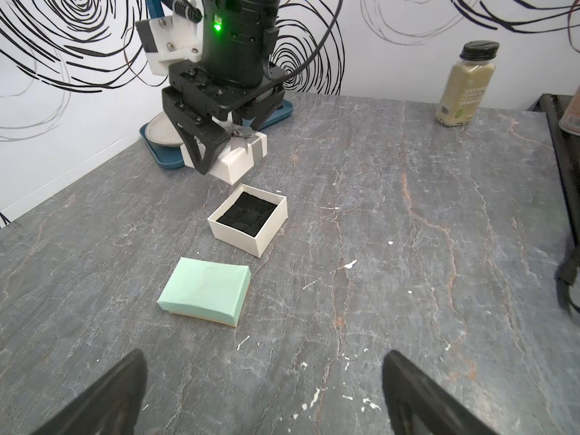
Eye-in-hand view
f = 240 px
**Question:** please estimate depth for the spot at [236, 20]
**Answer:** Maybe 7.0 inches.

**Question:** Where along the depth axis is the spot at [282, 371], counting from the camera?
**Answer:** The camera is 8.2 inches from the spot at [282, 371].

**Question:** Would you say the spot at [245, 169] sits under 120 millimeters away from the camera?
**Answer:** No

